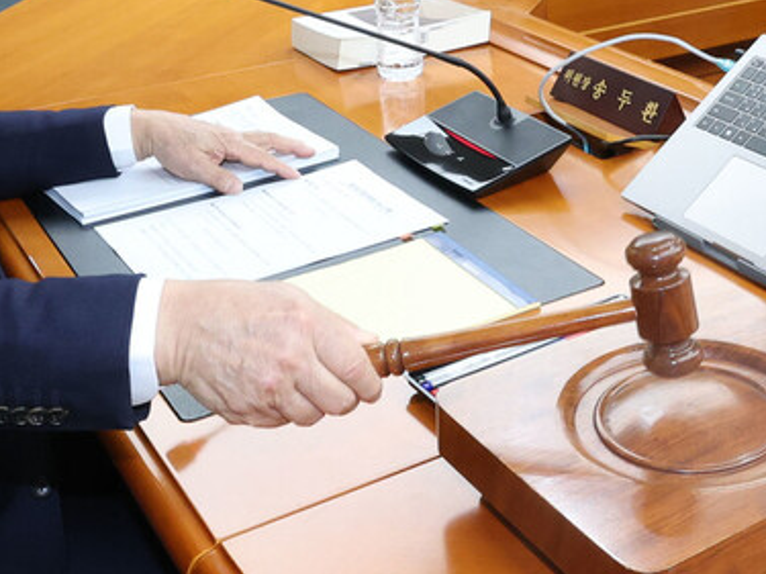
The wooden sound block at [689, 458] is at a depth of 84.8 centimeters.
